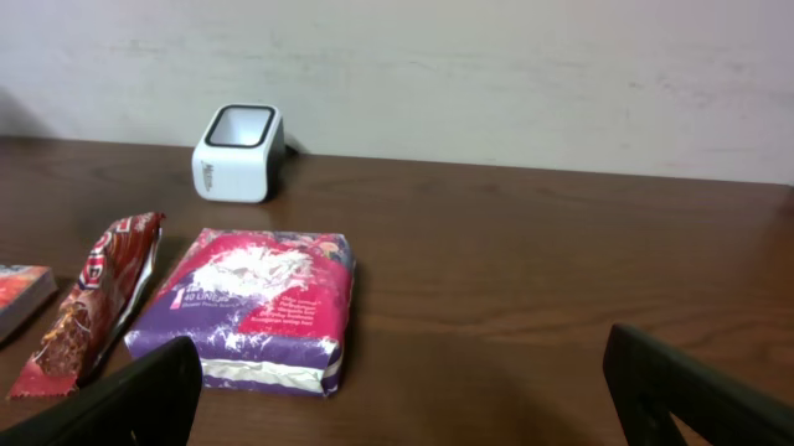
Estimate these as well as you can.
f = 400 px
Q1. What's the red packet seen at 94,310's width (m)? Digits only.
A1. 0.04

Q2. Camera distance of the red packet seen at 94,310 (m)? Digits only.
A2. 0.28

